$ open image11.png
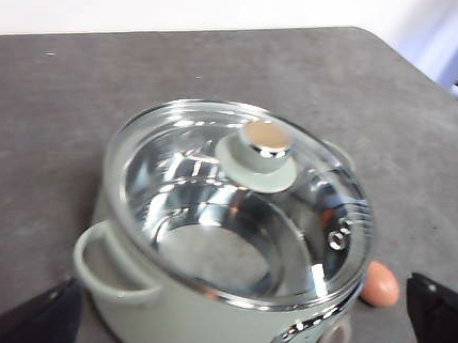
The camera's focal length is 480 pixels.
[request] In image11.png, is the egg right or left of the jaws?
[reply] right
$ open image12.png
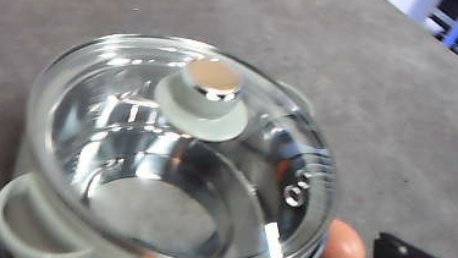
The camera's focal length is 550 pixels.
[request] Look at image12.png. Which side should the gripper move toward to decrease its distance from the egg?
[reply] right
